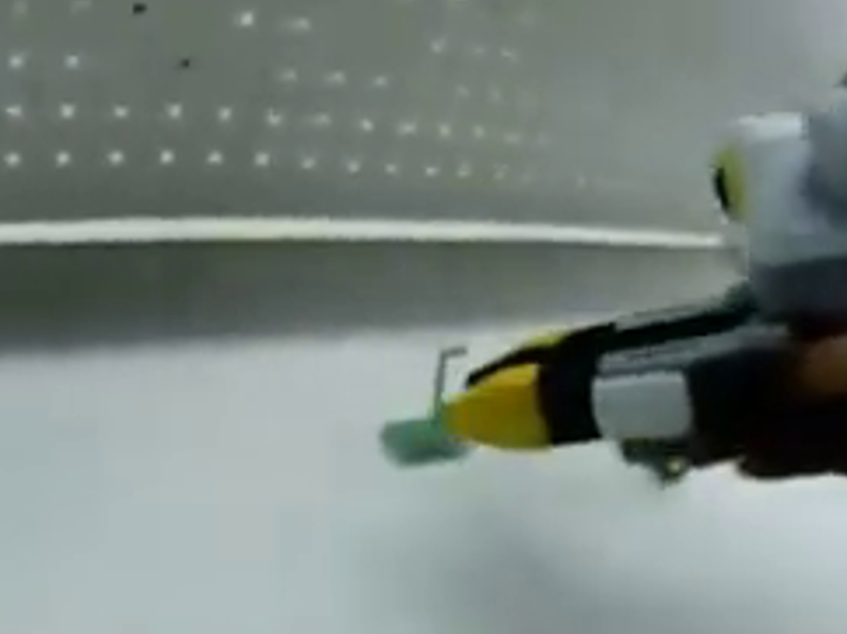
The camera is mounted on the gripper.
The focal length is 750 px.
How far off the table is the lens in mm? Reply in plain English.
The camera is at 238 mm.
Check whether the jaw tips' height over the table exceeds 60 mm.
Yes.
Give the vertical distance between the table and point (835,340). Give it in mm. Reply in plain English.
It's 151 mm up.
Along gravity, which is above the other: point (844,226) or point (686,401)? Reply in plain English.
Point (844,226) is higher.
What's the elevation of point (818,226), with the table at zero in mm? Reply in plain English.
Its height is 178 mm.
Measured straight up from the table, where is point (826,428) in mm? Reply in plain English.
It's 119 mm up.
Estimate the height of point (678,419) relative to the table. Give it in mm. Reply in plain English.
It's 106 mm up.
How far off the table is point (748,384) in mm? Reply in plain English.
It's 126 mm up.
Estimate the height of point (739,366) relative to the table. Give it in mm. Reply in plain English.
It's 129 mm up.
